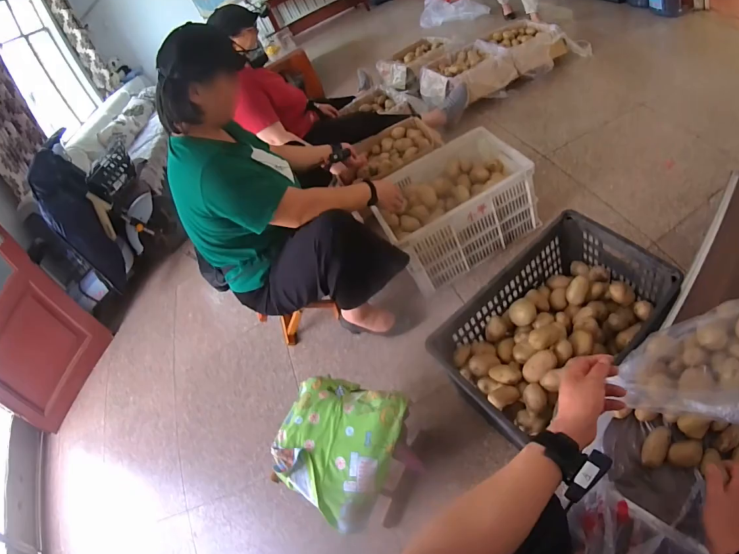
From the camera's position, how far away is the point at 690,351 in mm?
535

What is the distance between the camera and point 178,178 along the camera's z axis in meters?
0.883

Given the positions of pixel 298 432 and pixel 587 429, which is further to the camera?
pixel 298 432

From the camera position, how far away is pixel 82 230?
174.8 cm

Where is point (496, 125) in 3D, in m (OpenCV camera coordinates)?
(0.593, -0.731, 1.778)

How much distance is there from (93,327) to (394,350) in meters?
1.780

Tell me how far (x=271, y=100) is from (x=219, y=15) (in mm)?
445

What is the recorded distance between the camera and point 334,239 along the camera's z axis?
95.0 centimetres

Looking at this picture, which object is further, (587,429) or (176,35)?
(176,35)

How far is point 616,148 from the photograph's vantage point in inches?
53.24

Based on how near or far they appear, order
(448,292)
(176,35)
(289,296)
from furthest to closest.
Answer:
(448,292) > (289,296) > (176,35)

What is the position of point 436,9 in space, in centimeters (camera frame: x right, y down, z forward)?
(53.8, -253.6, 320.9)

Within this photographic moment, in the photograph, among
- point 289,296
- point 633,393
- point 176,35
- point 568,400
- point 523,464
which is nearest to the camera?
point 523,464

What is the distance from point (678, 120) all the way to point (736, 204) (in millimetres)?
986

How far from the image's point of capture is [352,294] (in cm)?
108.8

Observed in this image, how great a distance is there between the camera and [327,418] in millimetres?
898

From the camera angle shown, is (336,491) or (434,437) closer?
(336,491)

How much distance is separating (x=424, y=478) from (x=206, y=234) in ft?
2.693

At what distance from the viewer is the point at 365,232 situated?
0.950 meters

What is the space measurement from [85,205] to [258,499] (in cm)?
170.1

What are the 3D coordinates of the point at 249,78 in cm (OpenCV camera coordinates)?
(-48.2, -73.2, 135.7)

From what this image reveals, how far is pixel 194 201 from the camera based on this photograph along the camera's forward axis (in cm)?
89.0

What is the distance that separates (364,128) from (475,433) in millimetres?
1284
